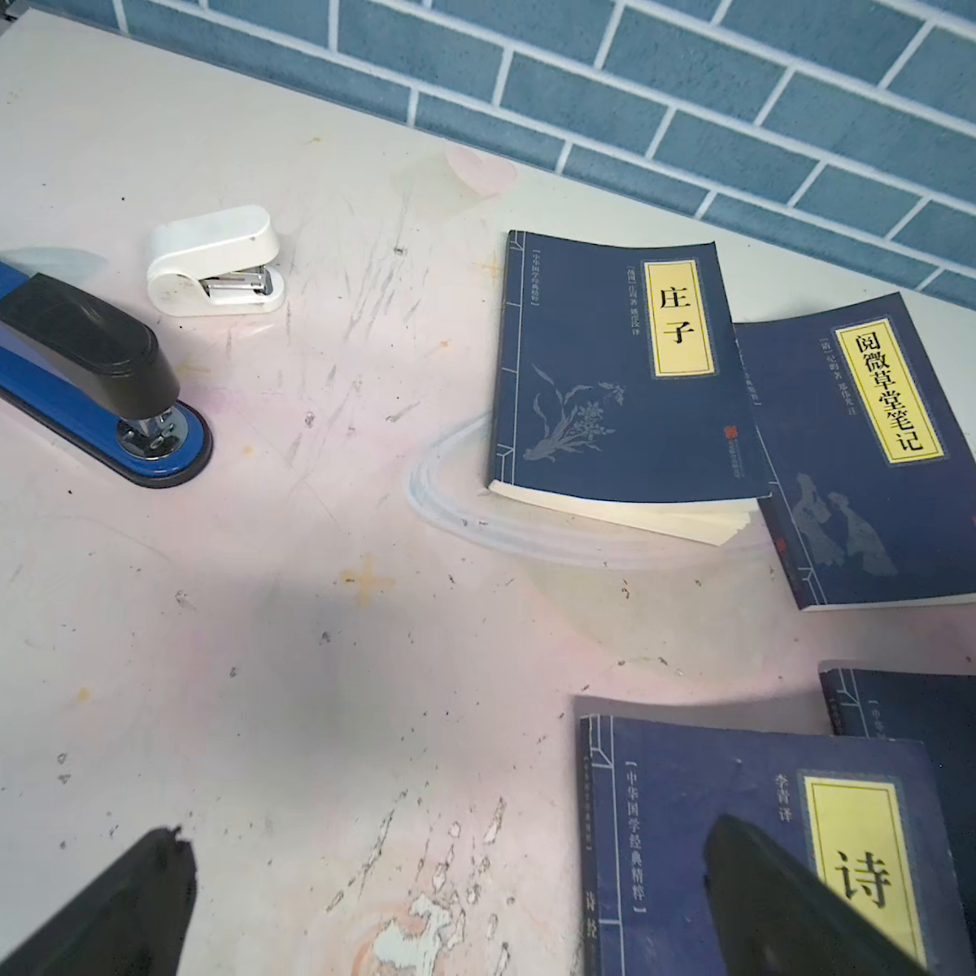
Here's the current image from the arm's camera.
From the camera's view, which way would the dark blue book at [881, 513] have to be slid to move it away from the gripper, right or left? Right
If the hand sits mid-frame, which side of it, right or left, has more room to spare because of the dark blue book? Left
